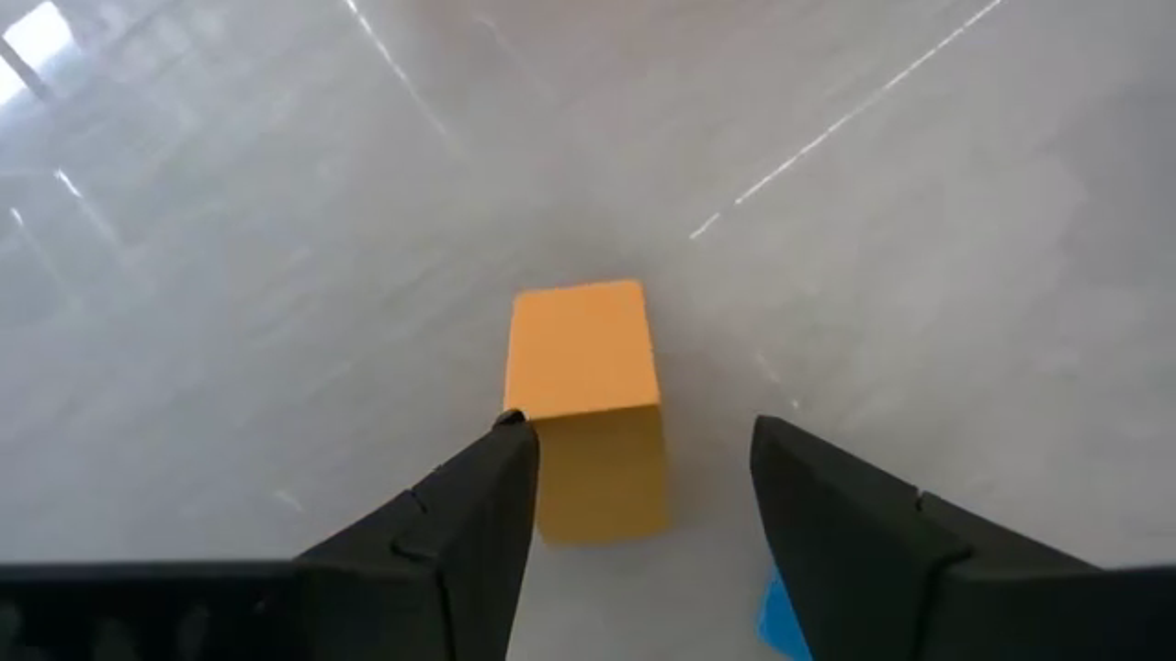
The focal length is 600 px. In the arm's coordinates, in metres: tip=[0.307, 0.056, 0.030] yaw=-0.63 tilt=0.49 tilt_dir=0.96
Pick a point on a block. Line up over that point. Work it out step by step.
Block: pixel (581, 375)
Going straight down, the gripper lands at: (647, 439)
Error right in the picture ≈ -0.012 m
Error up in the picture ≈ 0.012 m
Picture right, in the arm's axes = (cos(yaw), sin(yaw)) = (cos(-0.63), sin(-0.63)) = (0.808, -0.589)
Picture up, in the arm's axes = (-sin(yaw), cos(yaw)) = (0.589, 0.808)
Move = error right × picture right + error up × picture up = -0.012 × (0.808, -0.589) + 0.012 × (0.589, 0.808) = (-0.003, 0.017) m
Target = tip + move = (0.307, 0.056) + (-0.003, 0.017) = (0.304, 0.073) m
Length of the move = √((-0.003)² + 0.017²) = 0.017 m
Lined up already (within 0.02 m)? 0.017 < 0.02, so yes
